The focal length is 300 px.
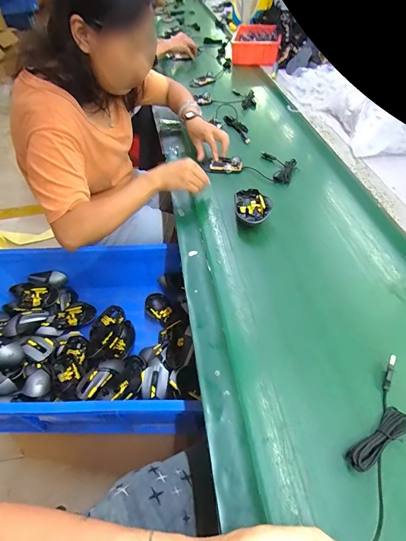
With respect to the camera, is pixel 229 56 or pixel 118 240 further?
pixel 229 56

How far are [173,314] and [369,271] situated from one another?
517mm

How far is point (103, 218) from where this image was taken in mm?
608

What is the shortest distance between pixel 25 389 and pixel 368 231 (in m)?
0.820

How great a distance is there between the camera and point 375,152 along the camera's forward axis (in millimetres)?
762

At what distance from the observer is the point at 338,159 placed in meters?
0.781

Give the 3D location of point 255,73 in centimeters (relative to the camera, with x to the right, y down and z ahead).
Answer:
(21.1, -79.6, 122.4)

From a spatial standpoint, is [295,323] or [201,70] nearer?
[295,323]

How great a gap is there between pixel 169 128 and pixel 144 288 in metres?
0.510

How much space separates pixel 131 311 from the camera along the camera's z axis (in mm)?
890

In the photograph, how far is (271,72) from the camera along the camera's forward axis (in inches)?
46.59

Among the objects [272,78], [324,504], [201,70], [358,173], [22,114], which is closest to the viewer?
[324,504]

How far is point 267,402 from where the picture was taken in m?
0.421

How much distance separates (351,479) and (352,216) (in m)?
0.475

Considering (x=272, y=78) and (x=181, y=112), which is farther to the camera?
(x=272, y=78)

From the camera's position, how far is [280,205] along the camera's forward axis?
67.8 centimetres

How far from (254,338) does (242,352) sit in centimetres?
3.3

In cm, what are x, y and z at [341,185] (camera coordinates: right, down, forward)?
(32.0, -19.6, 70.1)

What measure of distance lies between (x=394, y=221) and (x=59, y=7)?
0.756 m

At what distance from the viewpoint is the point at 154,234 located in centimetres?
92.7

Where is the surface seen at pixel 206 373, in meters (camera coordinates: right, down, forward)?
(0.005, 0.151, 0.444)

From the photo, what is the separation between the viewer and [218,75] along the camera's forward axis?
45.86 inches

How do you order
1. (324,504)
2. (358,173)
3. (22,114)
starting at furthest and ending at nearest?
(358,173)
(22,114)
(324,504)
